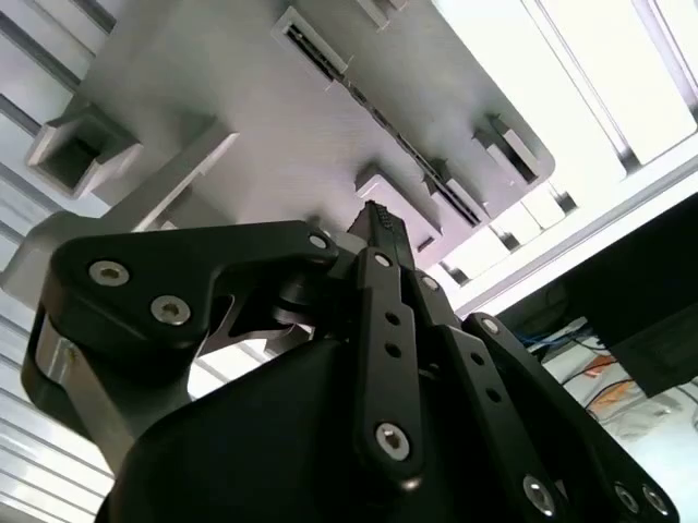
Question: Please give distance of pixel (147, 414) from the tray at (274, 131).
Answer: 19.1 centimeters

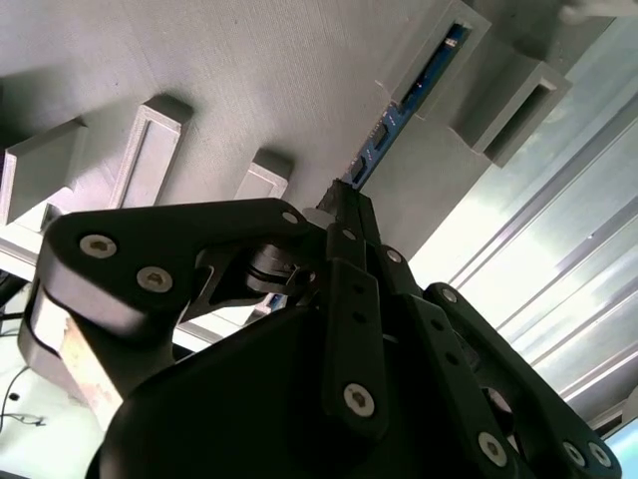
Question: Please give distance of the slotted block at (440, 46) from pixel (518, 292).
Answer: 14.5 centimeters

